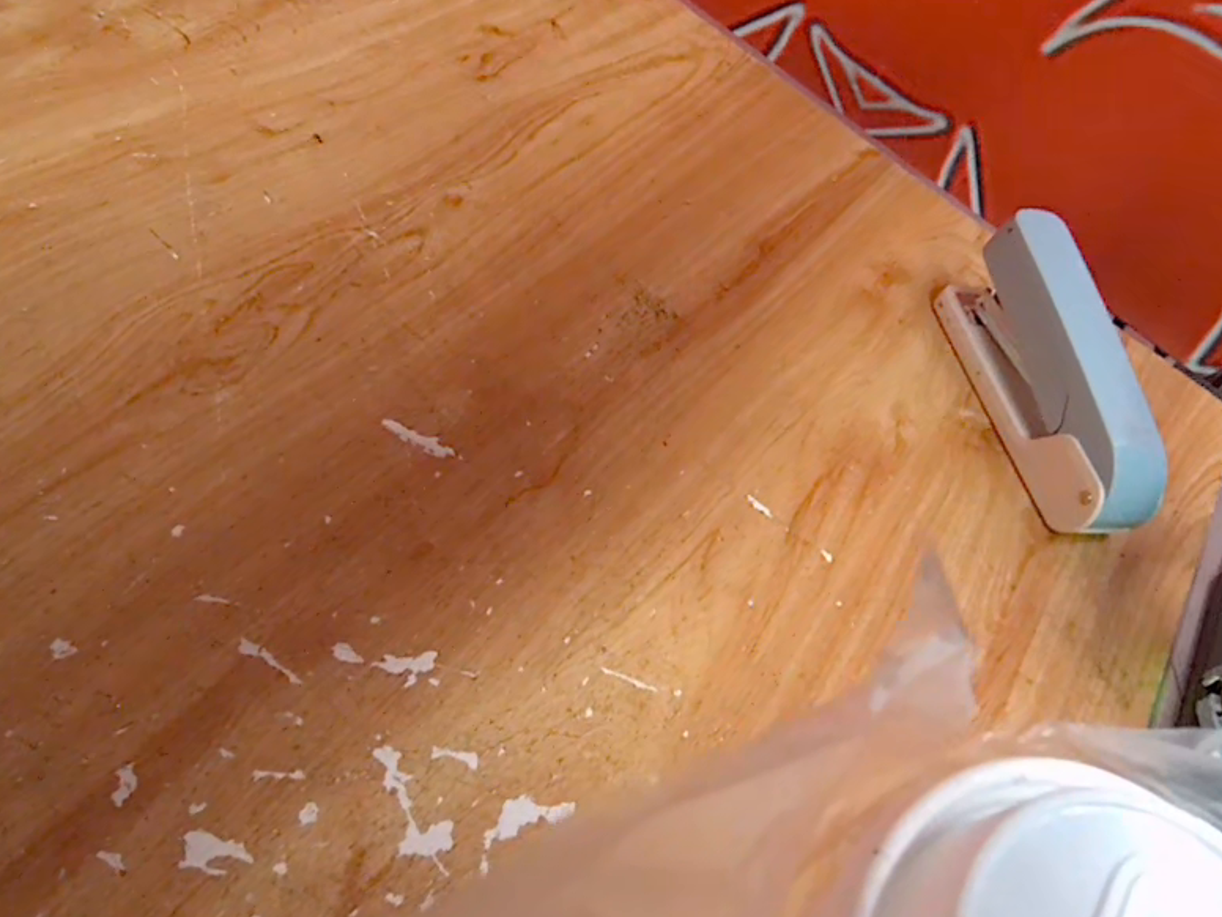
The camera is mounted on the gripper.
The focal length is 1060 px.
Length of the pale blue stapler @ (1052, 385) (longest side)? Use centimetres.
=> 15.1
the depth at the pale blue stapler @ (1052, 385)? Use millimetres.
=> 500
